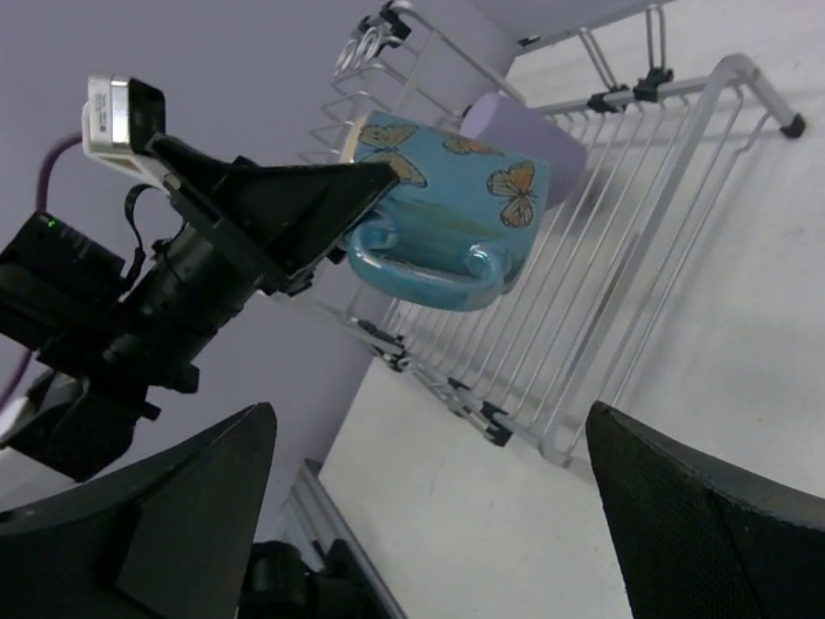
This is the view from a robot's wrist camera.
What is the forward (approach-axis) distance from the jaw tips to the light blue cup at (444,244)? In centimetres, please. 15.0 centimetres or so.
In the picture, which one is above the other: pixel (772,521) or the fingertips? The fingertips appear above pixel (772,521) in the picture.
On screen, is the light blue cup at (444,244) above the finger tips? Yes.
